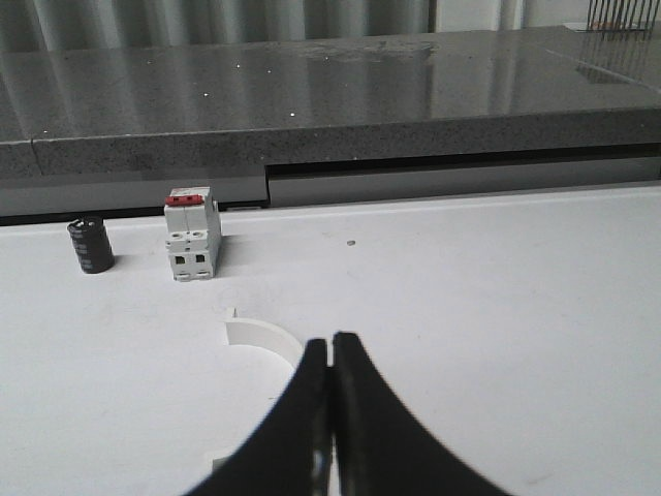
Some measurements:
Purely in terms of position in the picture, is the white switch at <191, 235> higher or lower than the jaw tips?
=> The white switch at <191, 235> is higher in the picture.
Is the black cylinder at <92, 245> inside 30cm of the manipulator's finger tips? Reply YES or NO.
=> NO.
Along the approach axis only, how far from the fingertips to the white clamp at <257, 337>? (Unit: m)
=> 0.229m ahead.
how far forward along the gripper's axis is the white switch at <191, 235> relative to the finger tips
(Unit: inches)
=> Around 12.6in forward.
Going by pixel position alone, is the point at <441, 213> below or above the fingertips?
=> In the photo, the point at <441, 213> is above the fingertips.
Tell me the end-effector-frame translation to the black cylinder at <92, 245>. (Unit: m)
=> It's 0.220m left, 0.101m down and 0.335m forward.
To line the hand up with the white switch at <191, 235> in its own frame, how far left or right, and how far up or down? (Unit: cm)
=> You'd move 12.4cm left and 8.5cm down.
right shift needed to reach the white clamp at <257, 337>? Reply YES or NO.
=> NO.
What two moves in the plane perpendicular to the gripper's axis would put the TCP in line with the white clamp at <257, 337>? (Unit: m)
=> Move 0.056m left and 0.132m down.
